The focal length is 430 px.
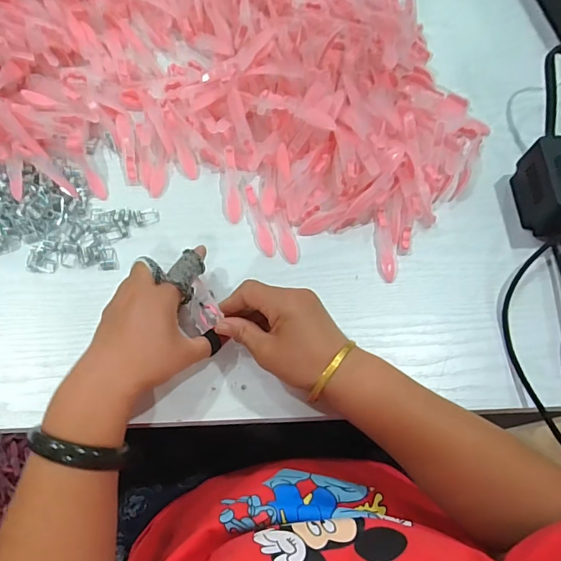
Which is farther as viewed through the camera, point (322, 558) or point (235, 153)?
point (235, 153)

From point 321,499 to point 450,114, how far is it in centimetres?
41.9

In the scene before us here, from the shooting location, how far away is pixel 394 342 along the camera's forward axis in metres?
0.40

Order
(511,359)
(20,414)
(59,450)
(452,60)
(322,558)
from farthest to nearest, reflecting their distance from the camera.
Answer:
(452,60)
(511,359)
(20,414)
(59,450)
(322,558)

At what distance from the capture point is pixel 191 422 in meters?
0.35

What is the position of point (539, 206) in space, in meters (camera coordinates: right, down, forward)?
(0.236, -0.059, 0.446)

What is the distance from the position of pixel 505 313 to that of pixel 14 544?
1.445 ft

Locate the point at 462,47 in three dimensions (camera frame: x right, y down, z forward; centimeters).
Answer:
(20.3, -25.1, 58.3)

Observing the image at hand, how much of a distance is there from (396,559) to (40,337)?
1.123ft

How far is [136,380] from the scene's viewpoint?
0.30 meters

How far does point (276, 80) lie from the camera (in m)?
0.49

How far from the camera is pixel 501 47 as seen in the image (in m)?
0.57

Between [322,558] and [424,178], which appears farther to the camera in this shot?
[424,178]

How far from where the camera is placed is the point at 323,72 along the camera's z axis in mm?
475

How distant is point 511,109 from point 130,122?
40.5 cm

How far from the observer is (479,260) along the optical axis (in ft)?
1.48

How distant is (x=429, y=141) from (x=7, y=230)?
1.381 feet

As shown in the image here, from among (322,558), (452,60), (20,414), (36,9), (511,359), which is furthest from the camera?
(452,60)

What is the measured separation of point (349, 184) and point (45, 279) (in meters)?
0.30

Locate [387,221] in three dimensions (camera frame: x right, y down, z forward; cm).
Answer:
(10.0, -4.8, 44.9)

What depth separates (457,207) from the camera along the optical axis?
47.4cm

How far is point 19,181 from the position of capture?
0.42 metres

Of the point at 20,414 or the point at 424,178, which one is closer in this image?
the point at 20,414
